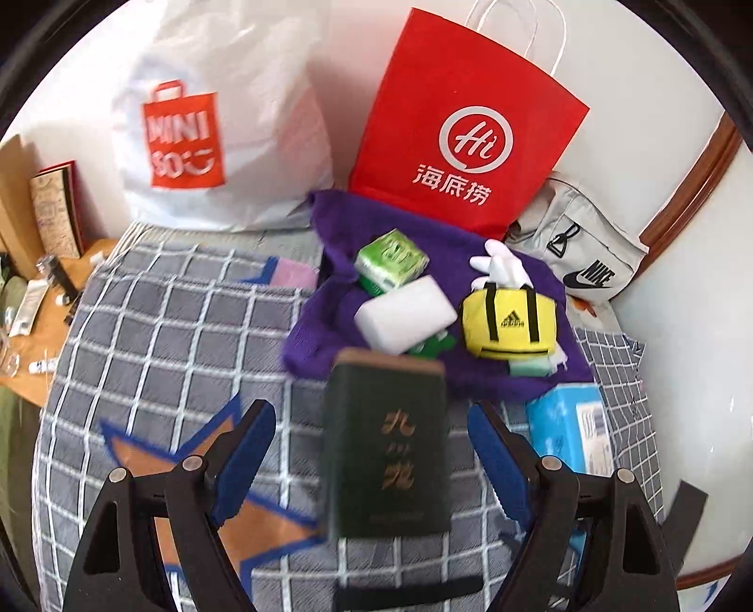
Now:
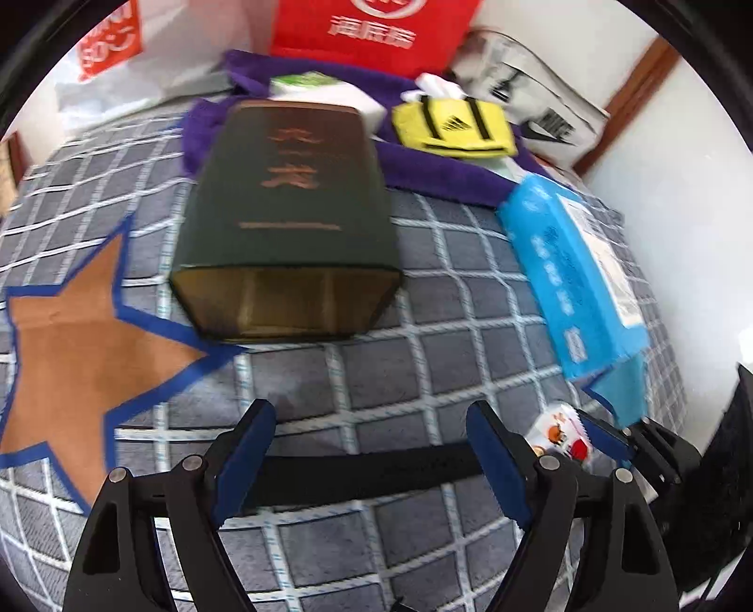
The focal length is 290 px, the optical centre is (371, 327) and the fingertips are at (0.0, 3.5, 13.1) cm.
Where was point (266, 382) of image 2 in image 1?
[354, 551]
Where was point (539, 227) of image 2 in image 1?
[553, 433]
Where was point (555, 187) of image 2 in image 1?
[576, 394]
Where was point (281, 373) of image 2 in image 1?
[363, 549]
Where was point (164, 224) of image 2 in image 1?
[277, 428]
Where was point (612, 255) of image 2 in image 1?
[606, 446]
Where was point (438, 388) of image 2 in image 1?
[453, 550]
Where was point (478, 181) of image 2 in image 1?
[519, 393]
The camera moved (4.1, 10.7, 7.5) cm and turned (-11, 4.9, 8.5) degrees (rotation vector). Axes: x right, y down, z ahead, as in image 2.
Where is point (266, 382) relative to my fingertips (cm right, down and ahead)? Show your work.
Match in image 1: (354, 551)
Lens distortion: too large to triangulate
Depth by eye ≈ 12.1 cm
Right of the camera ≈ -4.7 cm
Down from the camera ≈ 2.4 cm
From the fingertips = (right, down, depth) − fingertips = (-4.7, 2.4, 12.1) − (0.0, 3.5, 13.1) = (-4.7, -1.1, -1.0) cm
Between the fingers? maybe
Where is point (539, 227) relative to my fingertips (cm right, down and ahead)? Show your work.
Match in image 1: (553, 433)
Lens distortion: too large to triangulate
Depth by eye ≈ 18.5 cm
Right of the camera ≈ 12.8 cm
Down from the camera ≈ -7.7 cm
From the fingertips = (right, down, depth) − fingertips = (12.8, -7.7, 18.5) − (0.0, 3.5, 13.1) = (12.8, -11.2, 5.4) cm
Between the fingers? no
